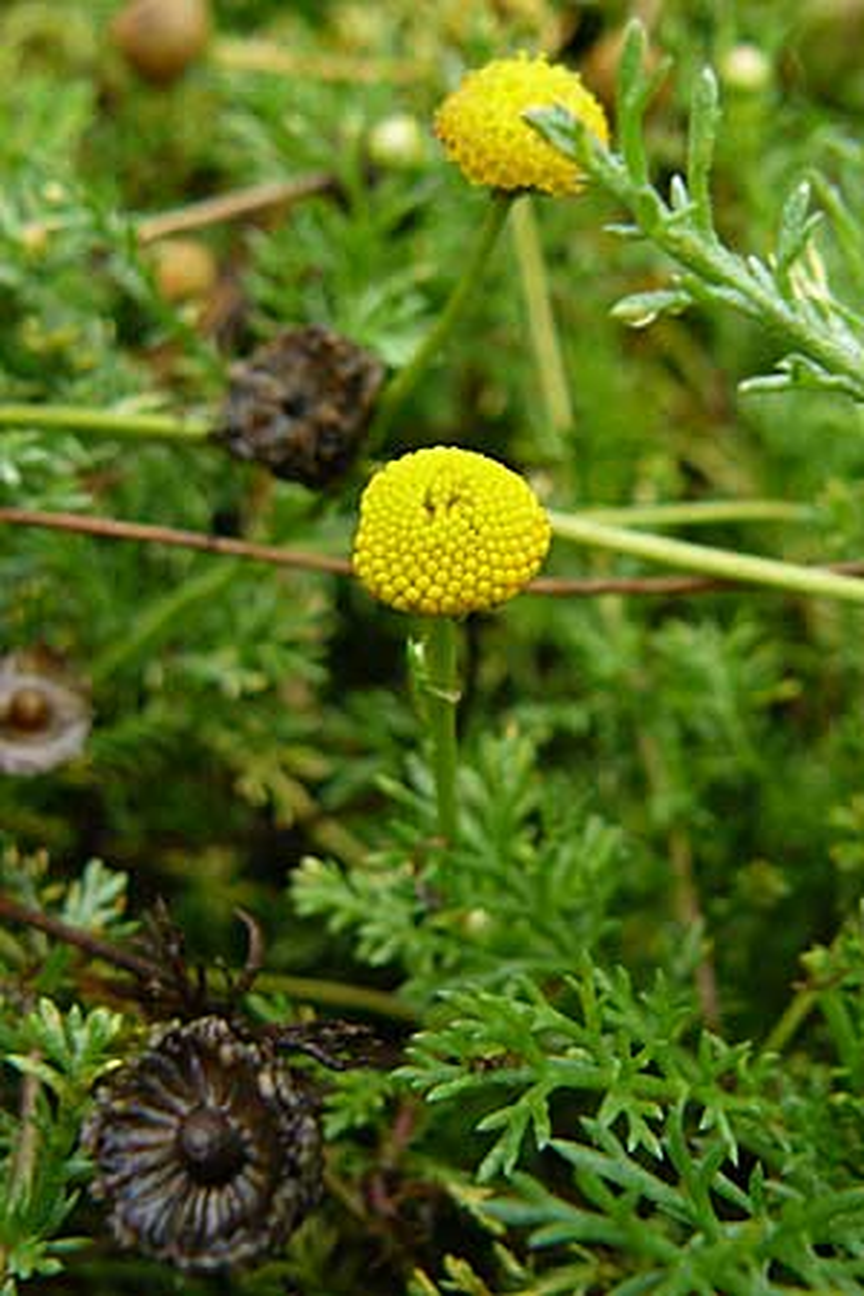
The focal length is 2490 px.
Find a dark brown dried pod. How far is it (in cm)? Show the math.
Position in the image: (205, 1147)
Edge pixels: (194, 1020), (214, 1268)
Span in pixels = √((214 - 194)² + (1268 - 1020)²) = 249 px
Real span ≈ 1.1 cm
Depth = focal length × real span / span in pixels = 2490 × 1.1 / 249 = 11.0 cm
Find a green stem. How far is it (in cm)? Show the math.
Position in the image: (442, 324)
Edge pixels: (370, 447), (511, 197)
Span in pixels = √((511 - 370)² + (447 - 197)²) = 287 px
Real span ≈ 1.6 cm
Depth = focal length × real span / span in pixels = 2490 × 1.6 / 287 = 13.9 cm
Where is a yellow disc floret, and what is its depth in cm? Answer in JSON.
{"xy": [447, 534], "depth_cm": 11.0}
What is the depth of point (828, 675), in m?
0.159
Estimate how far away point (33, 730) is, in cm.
14.3
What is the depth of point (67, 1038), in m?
0.116
